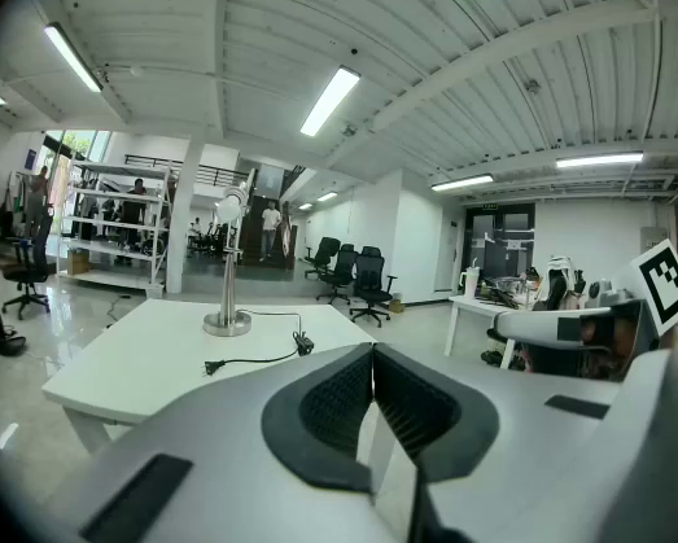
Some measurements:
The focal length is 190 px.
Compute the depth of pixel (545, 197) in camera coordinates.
~244.4 centimeters

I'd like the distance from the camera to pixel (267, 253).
~506.3 centimeters

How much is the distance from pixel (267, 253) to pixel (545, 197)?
~656.8 centimeters

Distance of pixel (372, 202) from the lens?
~405.1 centimeters

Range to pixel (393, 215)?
~354.2 centimeters

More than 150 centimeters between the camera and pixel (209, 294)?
yes

